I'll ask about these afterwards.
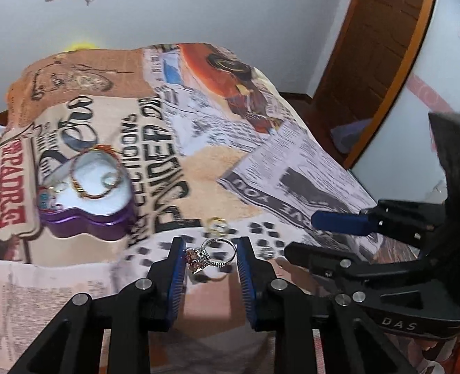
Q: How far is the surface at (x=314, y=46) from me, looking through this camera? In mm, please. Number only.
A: 1602
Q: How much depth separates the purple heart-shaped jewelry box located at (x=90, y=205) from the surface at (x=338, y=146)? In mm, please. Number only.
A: 1387
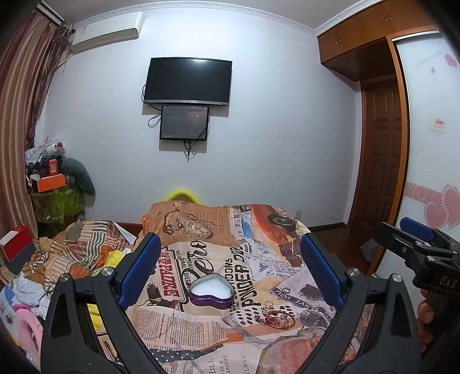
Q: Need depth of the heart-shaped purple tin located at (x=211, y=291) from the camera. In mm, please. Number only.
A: 349
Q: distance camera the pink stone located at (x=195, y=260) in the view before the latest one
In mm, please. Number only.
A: 118
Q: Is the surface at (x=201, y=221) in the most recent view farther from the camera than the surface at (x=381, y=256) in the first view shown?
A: yes
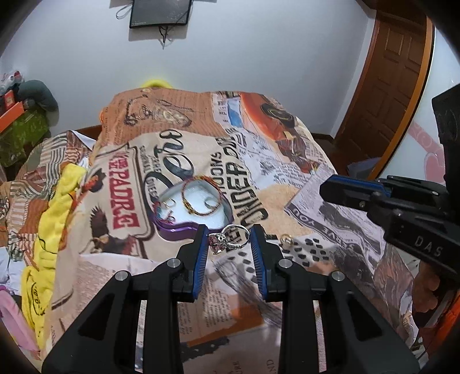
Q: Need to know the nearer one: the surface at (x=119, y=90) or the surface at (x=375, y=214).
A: surface at (x=375, y=214)
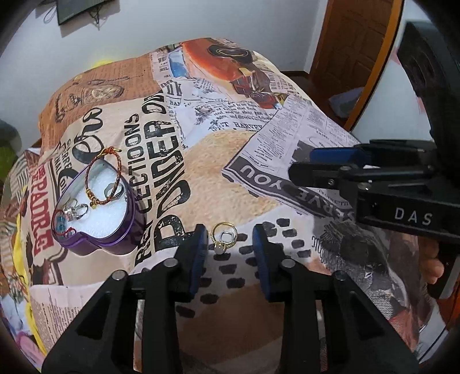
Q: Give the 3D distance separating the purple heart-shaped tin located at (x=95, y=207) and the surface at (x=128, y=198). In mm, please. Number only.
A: 44
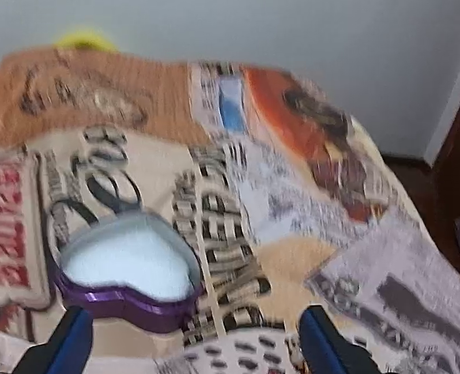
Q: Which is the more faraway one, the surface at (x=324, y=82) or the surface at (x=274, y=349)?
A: surface at (x=324, y=82)
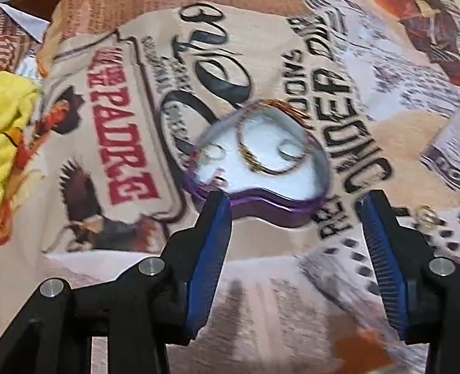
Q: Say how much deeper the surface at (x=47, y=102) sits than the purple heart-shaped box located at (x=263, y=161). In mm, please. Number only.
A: 45
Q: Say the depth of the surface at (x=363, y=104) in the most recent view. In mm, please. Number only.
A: 320
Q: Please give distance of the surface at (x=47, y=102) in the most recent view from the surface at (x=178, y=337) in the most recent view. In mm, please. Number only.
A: 297
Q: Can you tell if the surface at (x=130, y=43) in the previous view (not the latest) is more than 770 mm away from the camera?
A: yes
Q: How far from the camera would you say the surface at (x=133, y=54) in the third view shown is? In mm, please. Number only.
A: 838
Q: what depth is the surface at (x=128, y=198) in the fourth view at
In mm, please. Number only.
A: 129
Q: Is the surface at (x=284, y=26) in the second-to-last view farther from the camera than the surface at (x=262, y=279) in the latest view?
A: yes
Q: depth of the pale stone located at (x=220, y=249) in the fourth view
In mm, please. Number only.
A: 115
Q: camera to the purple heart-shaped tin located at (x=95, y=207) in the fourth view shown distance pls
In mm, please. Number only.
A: 130
